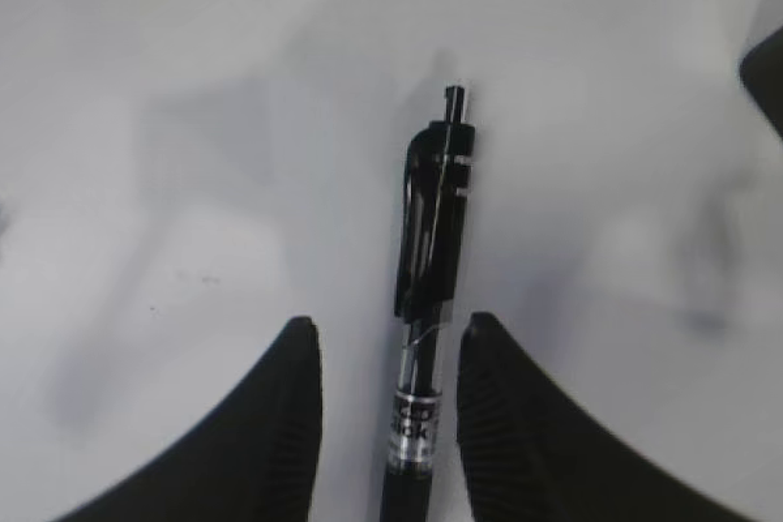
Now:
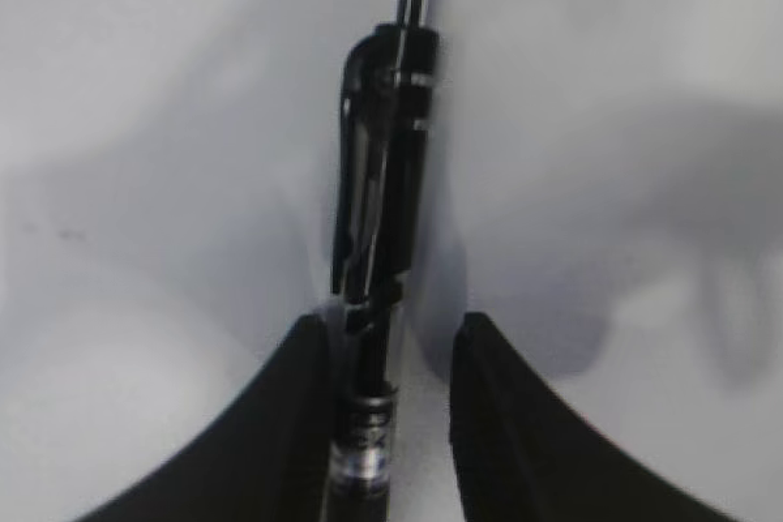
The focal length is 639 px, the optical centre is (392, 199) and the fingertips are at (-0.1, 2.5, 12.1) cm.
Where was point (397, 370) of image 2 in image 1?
[441, 377]
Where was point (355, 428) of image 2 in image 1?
[405, 420]
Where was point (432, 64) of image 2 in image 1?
[471, 148]
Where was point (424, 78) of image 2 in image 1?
[464, 159]
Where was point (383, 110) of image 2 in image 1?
[433, 182]
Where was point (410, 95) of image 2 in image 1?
[453, 171]
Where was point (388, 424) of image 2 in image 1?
[430, 420]
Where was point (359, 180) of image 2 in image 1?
[417, 234]
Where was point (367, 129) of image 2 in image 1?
[422, 196]
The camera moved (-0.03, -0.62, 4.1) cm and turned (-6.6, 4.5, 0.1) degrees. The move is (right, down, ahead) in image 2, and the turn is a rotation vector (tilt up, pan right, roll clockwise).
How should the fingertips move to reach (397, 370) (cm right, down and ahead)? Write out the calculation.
In image 1: (441, 377)
Lens distortion: small
Without the rotation = (441, 377) rotated by (6.6, -4.5, -0.1) degrees = (390, 299)
Disparity in y = 299 - 370 = -71 px
Pixels from centre = 299 - 199 = 100 px
Depth = (focal length * move down - pixels from centre * move ahead) / disparity = (639 * (-0.62) - 100 * 4.1) / (-71) = (-396.18 - 410) / (-71) = -806.18 / (-71) = 11.4 cm
Right of the camera = (x - centre x) * depth / focal length = (397 - 392) * 11.4 / 639 = 0.1 cm
Down from the camera = (y - centre y) * depth / focal length = (370 - 199) * 11.4 / 639 = 3.1 cm
Offset = (right, down, depth) - fingertips = (0.1, 3.1, 11.4) - (-0.1, 2.5, 12.1) = (0.2, 0.6, -0.7) cm
Is that point where the fingertips would close? yes
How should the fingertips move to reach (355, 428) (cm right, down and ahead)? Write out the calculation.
In image 1: (405, 420)
Lens distortion: small
Without the rotation = (405, 420) rotated by (6.6, -4.5, -0.1) degrees = (355, 341)
Disparity in y = 341 - 428 = -87 px
Pixels from centre = 341 - 199 = 142 px
Depth = (focal length * move down - pixels from centre * move ahead) / disparity = (639 * (-0.62) - 142 * 4.1) / (-87) = (-396.18 - 582.2) / (-87) = -978.38 / (-87) = 11.2 cm
Right of the camera = (x - centre x) * depth / focal length = (355 - 392) * 11.2 / 639 = -0.6 cm
Down from the camera = (y - centre y) * depth / focal length = (428 - 199) * 11.2 / 639 = 4.0 cm
Offset = (right, down, depth) - fingertips = (-0.6, 4.0, 11.2) - (-0.1, 2.5, 12.1) = (-0.5, 1.5, -0.9) cm
Is that point where the fingertips would close? yes
